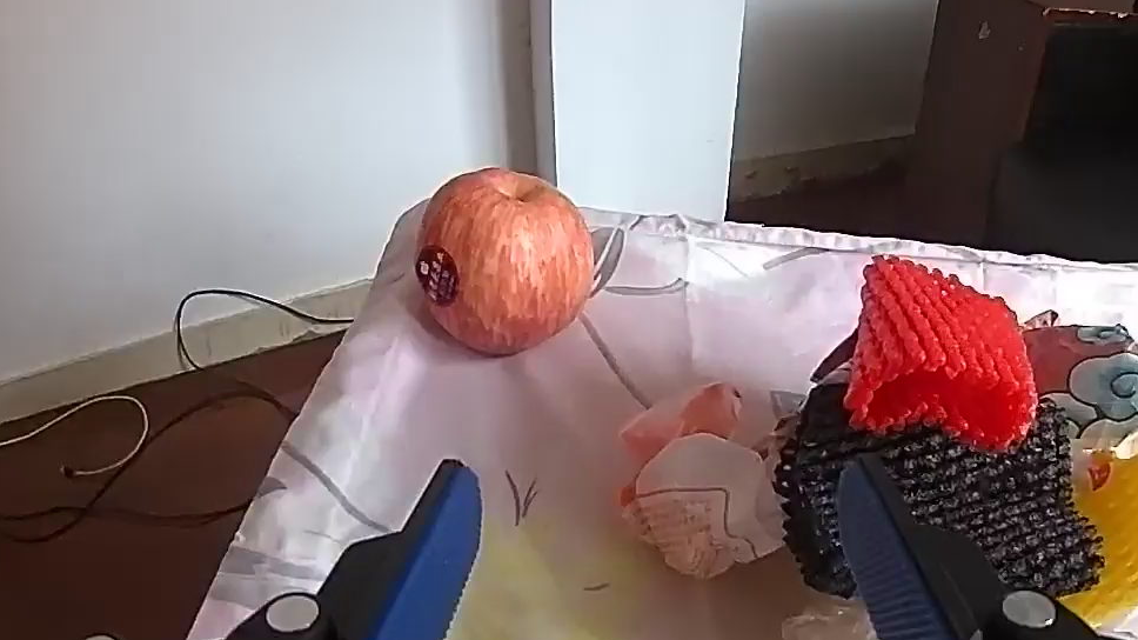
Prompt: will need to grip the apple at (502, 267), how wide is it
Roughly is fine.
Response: 8 centimeters

